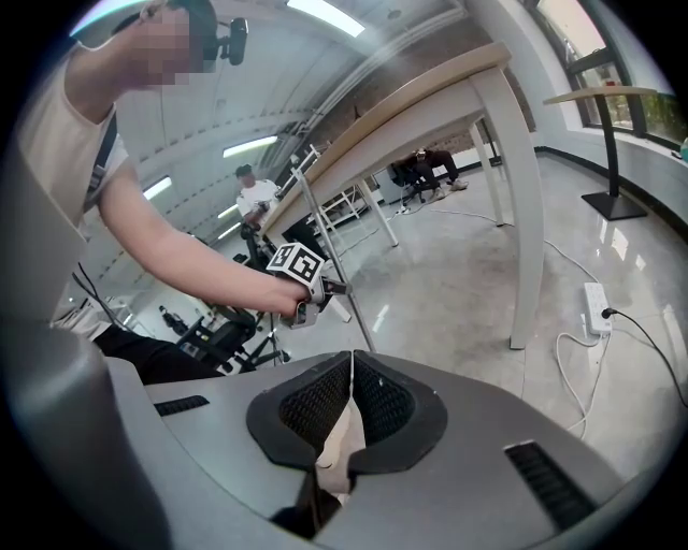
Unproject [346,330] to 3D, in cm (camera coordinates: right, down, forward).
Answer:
(-2.2, 33.9, 97.9)

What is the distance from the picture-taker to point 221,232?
4707mm

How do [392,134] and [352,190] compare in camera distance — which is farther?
[352,190]

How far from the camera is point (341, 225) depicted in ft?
13.291

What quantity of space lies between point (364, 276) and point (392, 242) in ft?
1.432

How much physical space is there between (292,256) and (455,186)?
2.340 m

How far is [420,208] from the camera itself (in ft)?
6.236

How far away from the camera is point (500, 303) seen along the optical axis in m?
0.537

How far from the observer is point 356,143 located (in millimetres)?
249

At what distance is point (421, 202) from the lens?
6.700 ft

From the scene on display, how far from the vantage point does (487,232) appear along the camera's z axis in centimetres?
88.9

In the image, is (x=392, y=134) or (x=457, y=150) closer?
(x=392, y=134)

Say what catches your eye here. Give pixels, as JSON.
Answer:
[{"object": "handle", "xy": [333, 257]}]

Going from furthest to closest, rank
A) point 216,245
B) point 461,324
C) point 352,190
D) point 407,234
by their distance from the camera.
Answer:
point 216,245, point 352,190, point 407,234, point 461,324

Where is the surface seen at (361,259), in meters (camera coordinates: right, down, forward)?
(0.119, -0.170, 1.676)

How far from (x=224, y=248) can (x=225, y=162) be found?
324.2cm

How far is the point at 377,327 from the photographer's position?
0.858m

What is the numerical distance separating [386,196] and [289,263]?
10.409 feet
